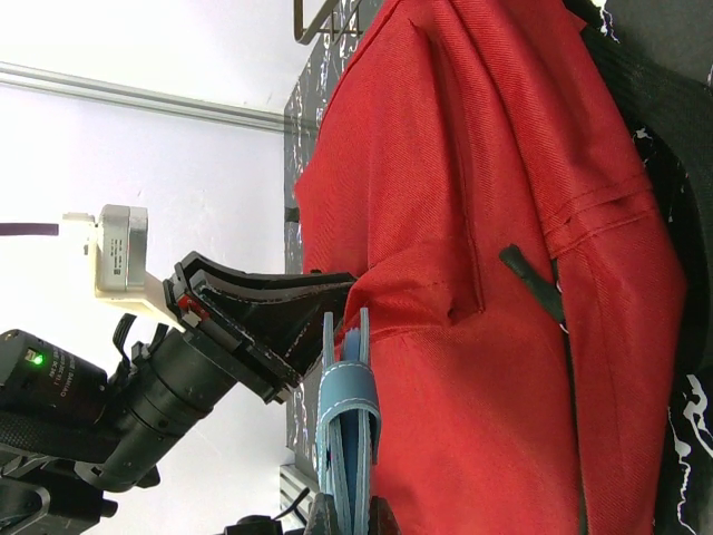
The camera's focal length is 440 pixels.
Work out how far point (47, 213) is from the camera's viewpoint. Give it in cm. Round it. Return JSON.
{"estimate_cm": 72}
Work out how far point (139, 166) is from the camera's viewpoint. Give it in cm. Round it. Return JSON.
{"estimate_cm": 77}
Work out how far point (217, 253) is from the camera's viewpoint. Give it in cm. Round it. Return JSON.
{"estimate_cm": 82}
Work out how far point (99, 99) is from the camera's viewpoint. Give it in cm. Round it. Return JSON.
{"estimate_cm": 73}
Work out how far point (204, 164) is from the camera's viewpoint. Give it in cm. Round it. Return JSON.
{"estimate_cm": 80}
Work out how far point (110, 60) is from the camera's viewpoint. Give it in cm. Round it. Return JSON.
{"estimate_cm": 73}
